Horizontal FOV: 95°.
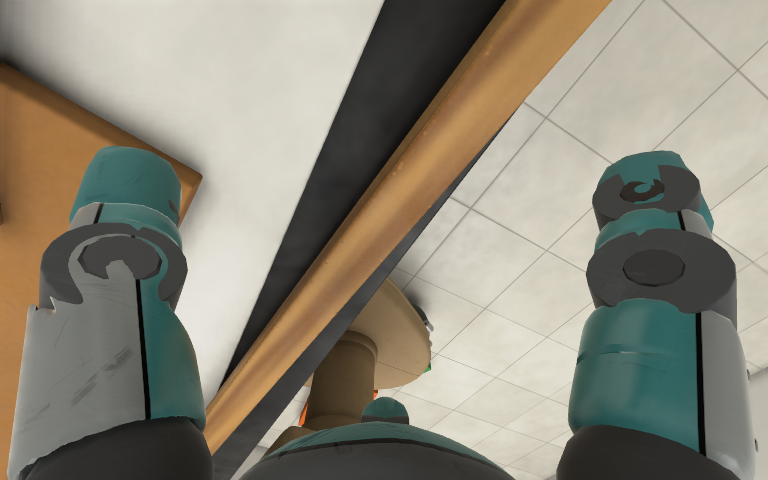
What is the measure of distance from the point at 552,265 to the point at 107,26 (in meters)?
1.219

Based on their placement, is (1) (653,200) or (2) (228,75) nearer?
(1) (653,200)

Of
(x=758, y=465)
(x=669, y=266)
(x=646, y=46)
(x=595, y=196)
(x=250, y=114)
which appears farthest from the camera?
(x=758, y=465)

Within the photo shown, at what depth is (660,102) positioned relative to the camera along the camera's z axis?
0.859m

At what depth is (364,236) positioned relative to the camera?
0.173m

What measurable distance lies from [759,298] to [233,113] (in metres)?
1.754

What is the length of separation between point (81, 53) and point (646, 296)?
20.5 cm

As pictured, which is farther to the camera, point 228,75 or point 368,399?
point 368,399

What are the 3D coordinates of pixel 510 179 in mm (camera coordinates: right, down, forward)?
(349, -167, 979)

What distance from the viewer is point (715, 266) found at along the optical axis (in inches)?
2.44

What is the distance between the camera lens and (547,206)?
1027mm

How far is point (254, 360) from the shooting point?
0.229 metres

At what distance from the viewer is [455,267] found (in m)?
1.160

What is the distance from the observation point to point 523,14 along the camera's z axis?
0.120 m

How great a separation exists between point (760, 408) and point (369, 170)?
6.799 ft

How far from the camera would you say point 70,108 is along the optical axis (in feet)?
0.488

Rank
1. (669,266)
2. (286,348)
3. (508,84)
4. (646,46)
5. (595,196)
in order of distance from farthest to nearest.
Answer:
(646,46) → (286,348) → (508,84) → (595,196) → (669,266)

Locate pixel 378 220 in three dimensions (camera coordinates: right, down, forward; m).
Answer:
(-0.003, -0.009, 0.168)

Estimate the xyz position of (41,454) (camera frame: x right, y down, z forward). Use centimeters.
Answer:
(-4.5, 2.8, 4.7)

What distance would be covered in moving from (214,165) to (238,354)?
5.85 inches

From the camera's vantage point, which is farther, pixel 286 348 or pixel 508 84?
pixel 286 348

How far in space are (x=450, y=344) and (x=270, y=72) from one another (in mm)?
1360

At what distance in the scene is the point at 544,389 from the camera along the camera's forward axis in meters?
1.549
